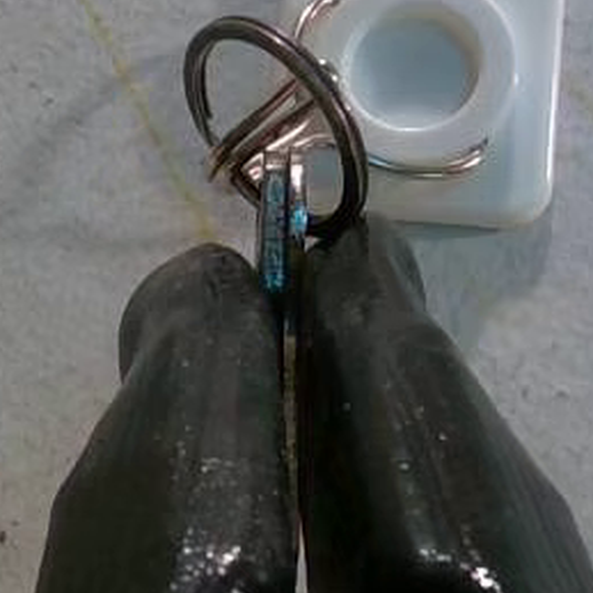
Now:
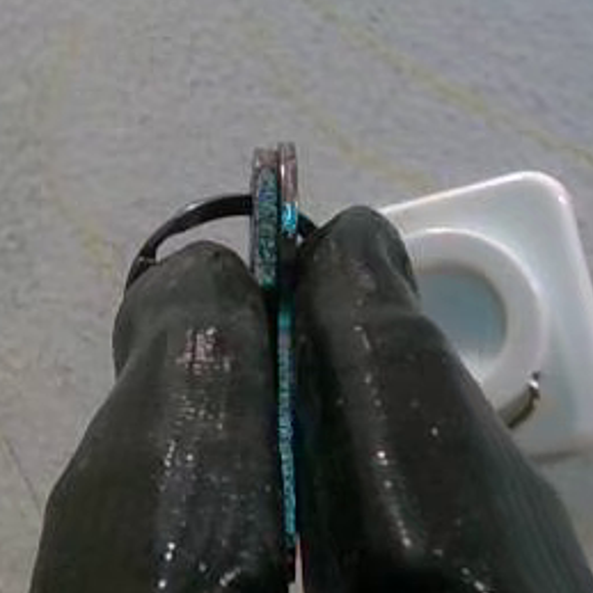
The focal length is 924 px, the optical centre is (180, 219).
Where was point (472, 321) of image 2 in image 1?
[442, 75]
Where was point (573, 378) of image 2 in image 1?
[517, 160]
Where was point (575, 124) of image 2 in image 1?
out of view
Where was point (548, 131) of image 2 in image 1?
out of view
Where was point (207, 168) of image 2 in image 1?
out of view
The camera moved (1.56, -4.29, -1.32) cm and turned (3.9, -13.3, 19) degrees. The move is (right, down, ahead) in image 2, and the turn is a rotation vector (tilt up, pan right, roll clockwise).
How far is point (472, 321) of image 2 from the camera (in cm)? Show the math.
Match in image 1: (442, 75)
Lens distortion: small
Corrected for the turn = (442, 75) rotated by (-3.9, 13.3, -19) degrees = (627, 7)
Shift in y = 7 - 321 = -314 px
Pixels from centre = 7 - 219 = -212 px
Depth = (focal length * move down - pixels from centre * move ahead) / shift = (924 * (-4.29) - (-212) * (-1.32)) / (-314) = (-3963.96 - 279.84) / (-314) = -4243.8 / (-314) = 13.5 cm
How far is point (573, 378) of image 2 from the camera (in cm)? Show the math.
Match in image 1: (517, 160)
Lens distortion: small
Corrected for the turn = (517, 160) rotated by (-3.9, 13.3, -19) degrees = (747, 62)
Shift in y = 62 - 378 = -316 px
Pixels from centre = 62 - 219 = -157 px
Depth = (focal length * move down - pixels from centre * move ahead) / shift = (924 * (-4.29) - (-157) * (-1.32)) / (-316) = (-3963.96 - 207.24) / (-316) = -4171.2 / (-316) = 13.2 cm
